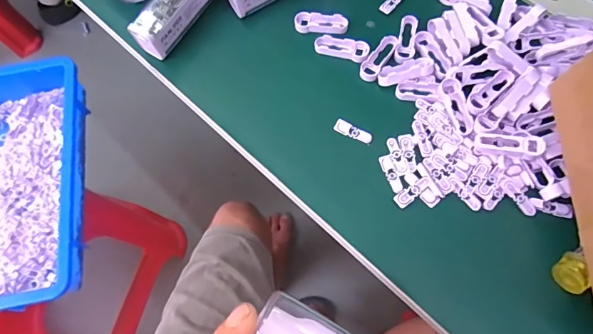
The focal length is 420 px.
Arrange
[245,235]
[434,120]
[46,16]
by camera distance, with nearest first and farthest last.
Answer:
[434,120] < [245,235] < [46,16]

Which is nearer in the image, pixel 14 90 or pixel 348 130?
pixel 348 130

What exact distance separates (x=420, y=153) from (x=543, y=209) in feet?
0.341

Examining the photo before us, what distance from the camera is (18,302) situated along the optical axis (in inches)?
20.05

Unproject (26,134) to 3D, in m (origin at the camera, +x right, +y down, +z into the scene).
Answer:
(-0.416, -0.050, 0.643)

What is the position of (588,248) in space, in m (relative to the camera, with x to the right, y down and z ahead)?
(0.201, 0.056, 0.287)

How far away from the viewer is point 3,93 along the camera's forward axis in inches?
27.22

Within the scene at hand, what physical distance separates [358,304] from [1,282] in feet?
2.222

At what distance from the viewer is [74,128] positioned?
61.6 cm

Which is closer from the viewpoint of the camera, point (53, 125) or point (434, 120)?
point (434, 120)

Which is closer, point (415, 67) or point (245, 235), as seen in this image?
point (415, 67)

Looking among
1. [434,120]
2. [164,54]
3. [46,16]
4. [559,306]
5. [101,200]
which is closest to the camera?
[559,306]

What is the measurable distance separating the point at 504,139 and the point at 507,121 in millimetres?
22

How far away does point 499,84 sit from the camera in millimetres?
361

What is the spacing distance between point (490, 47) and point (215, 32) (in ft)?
0.845

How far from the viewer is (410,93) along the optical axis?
14.57 inches

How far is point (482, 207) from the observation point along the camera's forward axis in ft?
1.096

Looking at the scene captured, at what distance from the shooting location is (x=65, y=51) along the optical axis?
1228mm

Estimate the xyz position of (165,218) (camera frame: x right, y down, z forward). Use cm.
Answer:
(-31.6, 12.5, 101.0)

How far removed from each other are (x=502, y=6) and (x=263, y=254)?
0.406 metres

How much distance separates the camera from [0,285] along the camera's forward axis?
1.852 ft

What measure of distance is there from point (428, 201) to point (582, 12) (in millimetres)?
250

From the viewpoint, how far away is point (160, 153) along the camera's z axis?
108.2 centimetres
